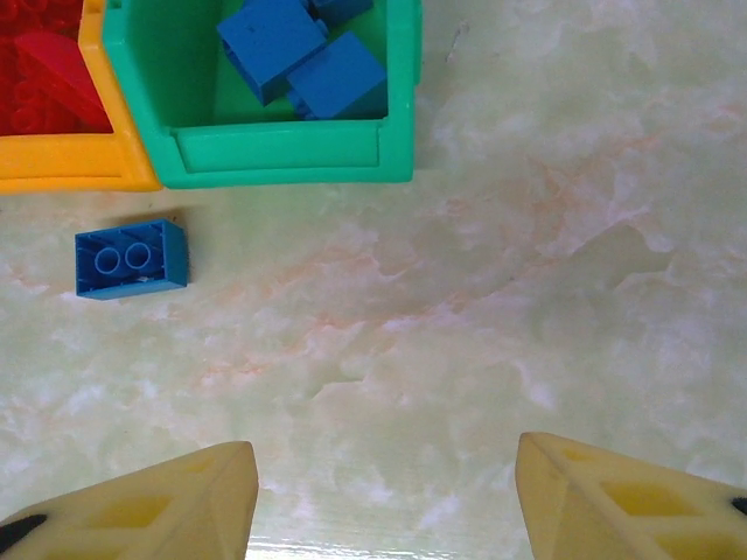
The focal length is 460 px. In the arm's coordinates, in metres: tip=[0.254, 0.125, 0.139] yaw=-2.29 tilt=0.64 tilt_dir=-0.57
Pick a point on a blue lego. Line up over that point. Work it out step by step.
Blue lego: pixel (135, 259)
Where the gripper would land: (415, 408)
Error right in the picture ≈ -0.135 m
Error up in the picture ≈ 0.076 m
Picture right, in the arm's axes = (cos(yaw), sin(yaw)) = (cos(-2.29), sin(-2.29)) = (-0.659, -0.752)
Picture up, in the arm's axes = (-sin(yaw), cos(yaw)) = (0.752, -0.659)
Move = error right × picture right + error up × picture up = -0.135 × (-0.659, -0.752) + 0.076 × (0.752, -0.659) = (0.146, 0.051) m
Target = tip + move = (0.254, 0.125) + (0.146, 0.051) = (0.400, 0.176) m
Length of the move = √(0.146² + 0.051²) = 0.155 m
Lined up before the move (within 0.02 m)? 0.155 ≥ 0.02, so no
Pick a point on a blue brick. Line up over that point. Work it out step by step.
Blue brick: pixel (341, 82)
Where the gripper would land: (415, 408)
Error right in the picture ≈ -0.026 m
Error up in the picture ≈ 0.150 m
Picture right, in the arm's axes = (cos(yaw), sin(yaw)) = (cos(-2.29), sin(-2.29)) = (-0.659, -0.752)
Picture up, in the arm's axes = (-sin(yaw), cos(yaw)) = (0.752, -0.659)
Move = error right × picture right + error up × picture up = -0.026 × (-0.659, -0.752) + 0.150 × (0.752, -0.659) = (0.130, -0.079) m
Target = tip + move = (0.254, 0.125) + (0.130, -0.079) = (0.384, 0.046) m
Length of the move = √(0.130² + (-0.079)²) = 0.152 m
Lined up before the move (within 0.02 m)? 0.152 ≥ 0.02, so no
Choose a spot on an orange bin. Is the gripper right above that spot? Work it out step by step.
Orange bin: pixel (84, 160)
Where the gripper would land: (415, 408)
Error right in the picture ≈ -0.149 m
Error up in the picture ≈ 0.119 m
Picture right, in the arm's axes = (cos(yaw), sin(yaw)) = (cos(-2.29), sin(-2.29)) = (-0.659, -0.752)
Picture up, in the arm's axes = (-sin(yaw), cos(yaw)) = (0.752, -0.659)
Move = error right × picture right + error up × picture up = -0.149 × (-0.659, -0.752) + 0.119 × (0.752, -0.659) = (0.188, 0.034) m
Target = tip + move = (0.254, 0.125) + (0.188, 0.034) = (0.442, 0.159) m
Length of the move = √(0.188² + 0.034²) = 0.191 m
Lined up (within 0.02 m)? 0.191 ≥ 0.02, so no
